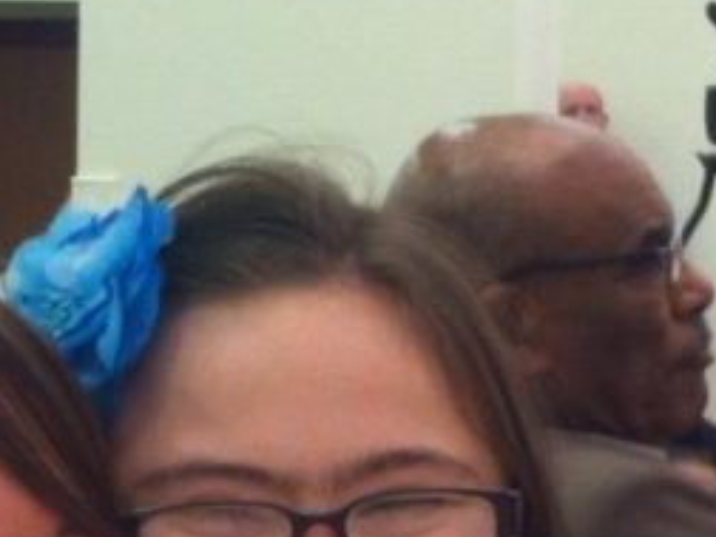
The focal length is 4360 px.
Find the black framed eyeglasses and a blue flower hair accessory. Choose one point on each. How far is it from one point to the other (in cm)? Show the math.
Black framed eyeglasses: at (356, 527), depth ≈ 147.2 cm
Blue flower hair accessory: at (95, 288), depth ≈ 148.6 cm
Offset in the image plane ≈ 12.1 cm
Depth offset = 148.6 - 147.2 = 1.4 cm
Distance = √(offset in the image plane² + depth offset²) = √(12.1² + 1.4²) = 12.2 cm
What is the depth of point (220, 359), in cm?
149.9
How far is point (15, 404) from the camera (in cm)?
136.5
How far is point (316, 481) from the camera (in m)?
1.476
